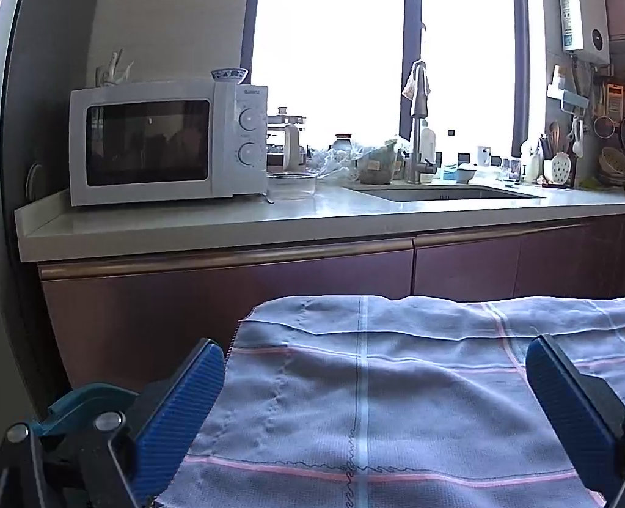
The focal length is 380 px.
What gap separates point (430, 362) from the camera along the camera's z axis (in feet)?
1.14

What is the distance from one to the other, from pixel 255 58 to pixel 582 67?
1.75 meters

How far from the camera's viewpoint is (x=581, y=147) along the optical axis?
4.978 ft

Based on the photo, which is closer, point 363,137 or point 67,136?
point 67,136

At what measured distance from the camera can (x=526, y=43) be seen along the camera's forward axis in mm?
1510

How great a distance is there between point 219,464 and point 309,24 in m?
1.40

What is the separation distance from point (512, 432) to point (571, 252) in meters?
0.98

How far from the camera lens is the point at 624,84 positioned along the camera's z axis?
145.5 cm

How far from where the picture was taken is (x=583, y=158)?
5.281 ft

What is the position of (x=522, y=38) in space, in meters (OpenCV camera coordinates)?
(1.065, -1.142, 1.512)

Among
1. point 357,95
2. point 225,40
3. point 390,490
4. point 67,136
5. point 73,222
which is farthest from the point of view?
point 357,95

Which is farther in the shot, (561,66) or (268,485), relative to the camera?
(561,66)

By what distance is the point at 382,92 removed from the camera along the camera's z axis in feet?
4.49

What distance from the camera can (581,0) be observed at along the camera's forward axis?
1252 mm

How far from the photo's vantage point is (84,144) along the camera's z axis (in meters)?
0.66

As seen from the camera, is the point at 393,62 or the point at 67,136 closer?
the point at 67,136

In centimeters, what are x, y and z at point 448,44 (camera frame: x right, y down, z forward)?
(57.8, -93.9, 141.3)

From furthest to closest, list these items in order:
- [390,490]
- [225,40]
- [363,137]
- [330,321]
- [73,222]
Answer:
1. [363,137]
2. [225,40]
3. [73,222]
4. [330,321]
5. [390,490]

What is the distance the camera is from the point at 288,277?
660 millimetres

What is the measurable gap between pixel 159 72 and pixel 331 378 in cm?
104.2

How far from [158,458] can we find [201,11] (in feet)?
4.06

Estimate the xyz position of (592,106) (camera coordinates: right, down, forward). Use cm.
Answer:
(155.9, -83.8, 157.0)

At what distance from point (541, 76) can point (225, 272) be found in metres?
1.80
